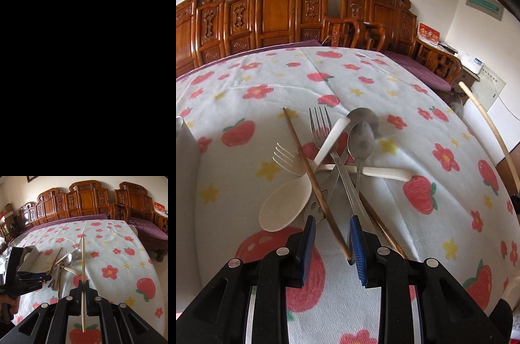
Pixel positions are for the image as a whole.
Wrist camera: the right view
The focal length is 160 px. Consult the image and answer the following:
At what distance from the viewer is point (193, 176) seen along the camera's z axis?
11.9 cm

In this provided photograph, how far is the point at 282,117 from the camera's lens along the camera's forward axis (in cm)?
19.9

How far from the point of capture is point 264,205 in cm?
11.7

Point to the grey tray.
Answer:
(179, 212)

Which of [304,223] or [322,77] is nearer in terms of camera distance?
[304,223]

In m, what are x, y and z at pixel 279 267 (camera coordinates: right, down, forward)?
(-0.031, 0.045, 0.061)

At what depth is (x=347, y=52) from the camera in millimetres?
432

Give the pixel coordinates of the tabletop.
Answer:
(413, 132)

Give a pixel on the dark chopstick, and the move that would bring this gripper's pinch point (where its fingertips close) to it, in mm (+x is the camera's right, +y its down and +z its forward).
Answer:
(314, 182), offset (-18, -31, 17)

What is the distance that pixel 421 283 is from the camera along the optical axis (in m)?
0.061

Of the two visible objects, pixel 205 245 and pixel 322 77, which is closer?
pixel 205 245

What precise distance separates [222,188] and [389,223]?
6.80 inches

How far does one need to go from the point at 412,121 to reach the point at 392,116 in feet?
0.128

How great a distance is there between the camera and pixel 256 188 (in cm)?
14.0

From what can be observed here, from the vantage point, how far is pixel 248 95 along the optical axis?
0.718ft

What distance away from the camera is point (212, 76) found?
257 mm

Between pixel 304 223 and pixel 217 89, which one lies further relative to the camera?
pixel 217 89

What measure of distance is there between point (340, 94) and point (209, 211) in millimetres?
256

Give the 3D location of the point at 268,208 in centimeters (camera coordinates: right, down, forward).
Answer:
(-6.3, 2.9, 11.6)

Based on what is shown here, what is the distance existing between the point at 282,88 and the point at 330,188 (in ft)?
0.676
